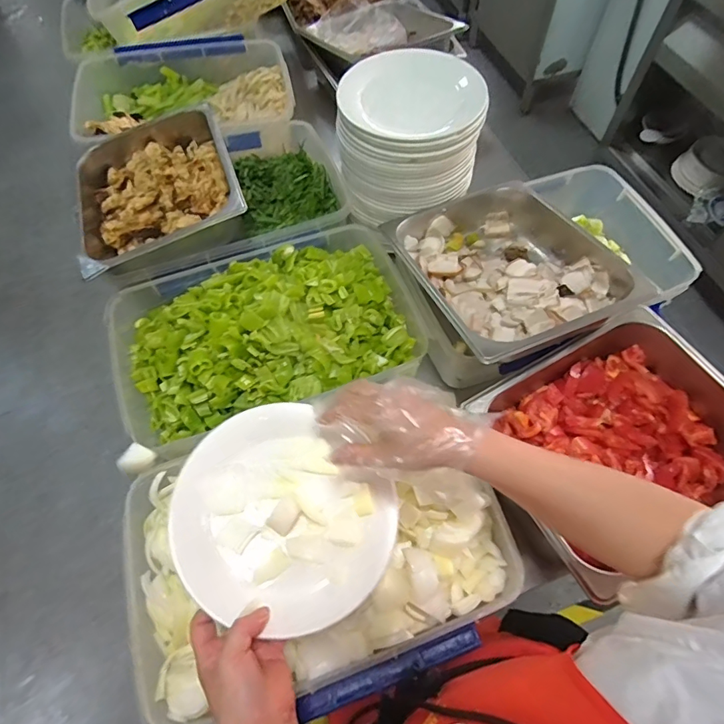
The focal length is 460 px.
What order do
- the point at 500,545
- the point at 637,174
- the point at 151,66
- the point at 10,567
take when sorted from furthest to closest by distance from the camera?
the point at 637,174, the point at 10,567, the point at 151,66, the point at 500,545

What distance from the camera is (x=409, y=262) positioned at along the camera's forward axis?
27.94 inches

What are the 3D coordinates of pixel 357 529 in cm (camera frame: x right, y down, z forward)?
(-0.5, 18.1, 49.7)

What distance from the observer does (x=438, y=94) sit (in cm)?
75.0

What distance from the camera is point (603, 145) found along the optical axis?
2.076 m

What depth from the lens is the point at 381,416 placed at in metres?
0.415

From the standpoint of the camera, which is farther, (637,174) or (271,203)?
(637,174)

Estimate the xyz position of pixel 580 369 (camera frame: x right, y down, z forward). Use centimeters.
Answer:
(33.0, 1.2, 69.3)

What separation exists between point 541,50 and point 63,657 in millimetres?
3231

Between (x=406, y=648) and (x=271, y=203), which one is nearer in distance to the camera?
(x=406, y=648)

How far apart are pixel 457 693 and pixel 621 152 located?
2211mm

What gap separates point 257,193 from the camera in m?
0.864

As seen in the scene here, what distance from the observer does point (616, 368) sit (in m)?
0.706

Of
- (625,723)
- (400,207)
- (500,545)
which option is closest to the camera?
(625,723)

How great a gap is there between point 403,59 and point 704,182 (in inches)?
60.07

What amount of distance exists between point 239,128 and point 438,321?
61.9cm

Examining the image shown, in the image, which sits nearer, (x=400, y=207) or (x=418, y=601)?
(x=418, y=601)

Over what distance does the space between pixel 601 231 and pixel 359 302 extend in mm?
521

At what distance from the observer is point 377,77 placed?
75.1 cm

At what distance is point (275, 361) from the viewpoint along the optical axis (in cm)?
65.8

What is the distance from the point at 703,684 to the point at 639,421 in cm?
49.1

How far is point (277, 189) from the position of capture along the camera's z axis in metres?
0.867

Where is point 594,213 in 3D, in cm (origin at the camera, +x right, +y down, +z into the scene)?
(44.9, -28.6, 88.6)
